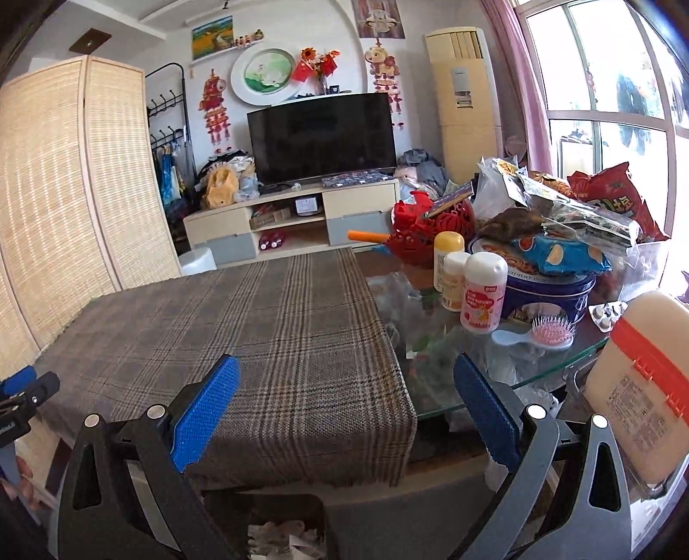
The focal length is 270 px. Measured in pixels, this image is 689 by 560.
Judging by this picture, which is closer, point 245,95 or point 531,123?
point 531,123

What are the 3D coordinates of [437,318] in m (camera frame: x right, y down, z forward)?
(0.145, 0.053, 0.392)

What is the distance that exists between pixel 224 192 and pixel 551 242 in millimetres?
1757

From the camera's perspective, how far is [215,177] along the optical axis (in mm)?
1573

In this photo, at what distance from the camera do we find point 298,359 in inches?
13.27

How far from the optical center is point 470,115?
4.577ft

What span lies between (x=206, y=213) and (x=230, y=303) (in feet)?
4.463

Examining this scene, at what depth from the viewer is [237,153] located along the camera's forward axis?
1709 millimetres

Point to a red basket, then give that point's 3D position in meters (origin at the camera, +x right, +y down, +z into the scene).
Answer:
(426,228), at (0.148, -0.098, 0.452)

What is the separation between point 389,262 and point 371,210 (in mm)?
1110

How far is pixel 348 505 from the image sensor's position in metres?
0.407

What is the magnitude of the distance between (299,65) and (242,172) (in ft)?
3.248

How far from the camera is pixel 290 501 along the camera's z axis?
0.279 m

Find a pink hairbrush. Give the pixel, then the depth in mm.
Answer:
(553, 331), 271 mm

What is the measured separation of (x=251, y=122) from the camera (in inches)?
65.10

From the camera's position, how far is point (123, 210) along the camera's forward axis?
85.4cm

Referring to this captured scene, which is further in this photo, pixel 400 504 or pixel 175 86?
pixel 175 86

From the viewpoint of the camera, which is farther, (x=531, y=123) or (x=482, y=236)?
(x=531, y=123)

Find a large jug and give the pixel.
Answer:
(637, 387)

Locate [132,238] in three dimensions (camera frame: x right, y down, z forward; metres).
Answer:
(-0.971, -0.205, 0.920)

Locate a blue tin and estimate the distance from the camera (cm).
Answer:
[547, 293], 28.8 cm
